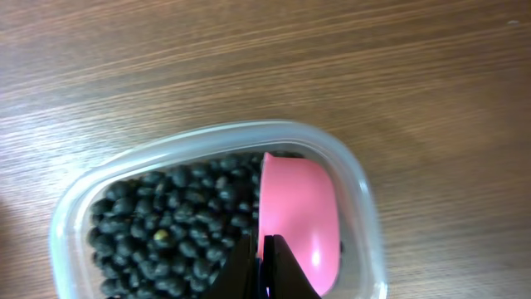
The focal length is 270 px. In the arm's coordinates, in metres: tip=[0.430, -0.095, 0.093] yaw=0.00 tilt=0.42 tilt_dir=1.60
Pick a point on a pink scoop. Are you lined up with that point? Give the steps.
Pink scoop: pixel (297, 215)
Going straight down, the gripper lands at: (265, 194)
Offset right in the image: about 0.016 m
Offset up in the image: about 0.005 m (measured in the arm's xy plane; from this camera angle, the point appears below the landing spot)
Image right, in the arm's axes = (cos(yaw), sin(yaw)) = (cos(0.00), sin(0.00)) = (1.000, 0.000)
Image up, in the arm's axes = (-sin(yaw), cos(yaw)) = (0.000, 1.000)
Move = offset right * image right + offset up * image up = 0.016 * (1.000, 0.000) + 0.005 * (0.000, 1.000) = (0.016, 0.005) m
New position = tip + move = (0.430, -0.095) + (0.016, 0.005) = (0.446, -0.090) m
Length of the move = sqrt(0.016^2 + 0.005^2) = 0.017 m
Lined up (within 0.02 m)? 0.017 < 0.02, so yes
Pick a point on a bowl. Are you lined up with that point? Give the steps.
Bowl: pixel (203, 144)
Going straight down, the gripper lands at: (265, 194)
Offset right in the image: about -0.046 m
Offset up in the image: about 0.037 m
Image right, in the arm's axes = (cos(yaw), sin(yaw)) = (cos(0.00), sin(0.00)) = (1.000, 0.000)
Image up, in the arm's axes = (-sin(yaw), cos(yaw)) = (0.000, 1.000)
Move = offset right * image right + offset up * image up = -0.046 * (1.000, 0.000) + 0.037 * (0.000, 1.000) = (-0.046, 0.037) m
New position = tip + move = (0.430, -0.095) + (-0.046, 0.037) = (0.384, -0.058) m
Length of the move = sqrt((-0.046)^2 + 0.037^2) = 0.059 m
Lined up (within 0.02 m)? 0.059 >= 0.02, so no
